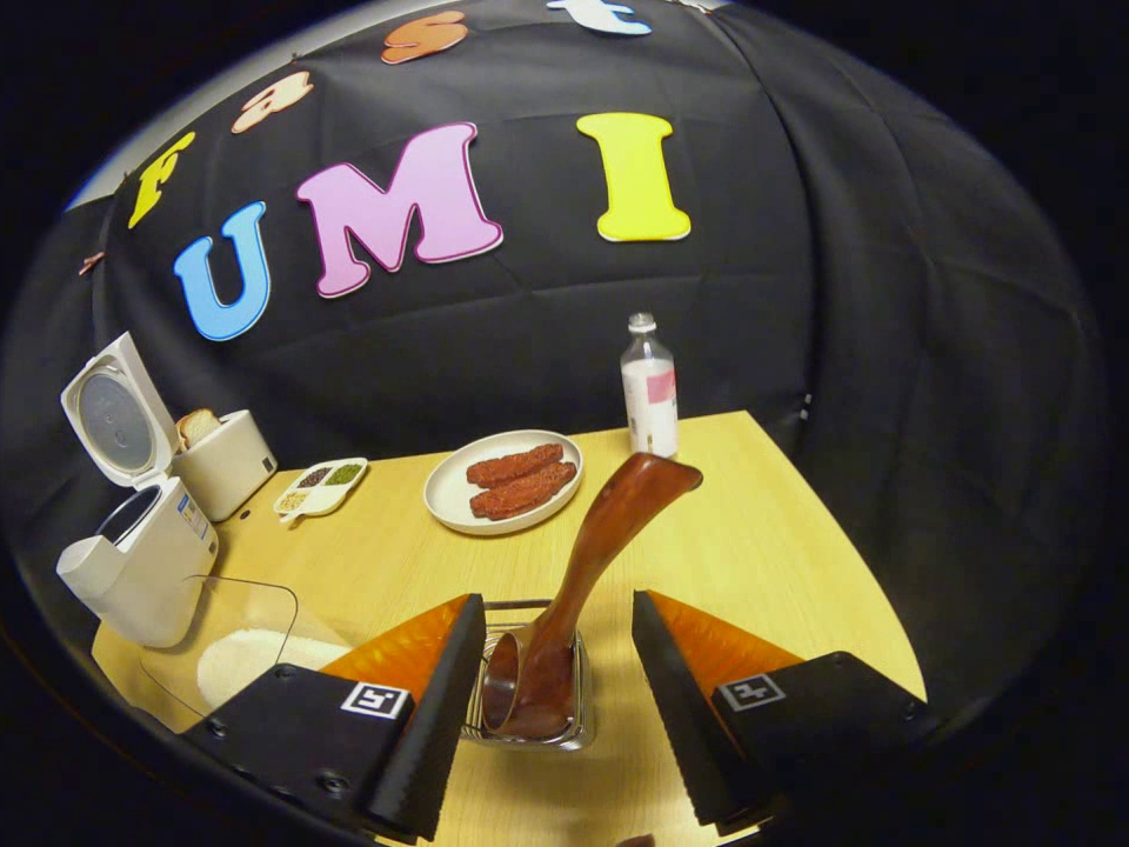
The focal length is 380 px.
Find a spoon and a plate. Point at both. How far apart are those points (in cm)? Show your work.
Spoon: at (527, 678), depth ~ 13.3 cm
Plate: at (448, 489), depth ~ 47.2 cm
Offset in the image plane ~ 13.0 cm
Depth offset = 47.2 - 13.3 = 33.9 cm
Total distance = sqrt(offset in the image plane**2 + depth offset**2) = sqrt(13.0**2 + 33.9**2) = 36.3 cm
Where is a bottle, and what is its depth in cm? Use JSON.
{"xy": [647, 362], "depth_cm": 38.2}
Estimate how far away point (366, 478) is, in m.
0.557
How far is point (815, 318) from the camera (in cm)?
58.4
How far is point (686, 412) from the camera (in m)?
0.682
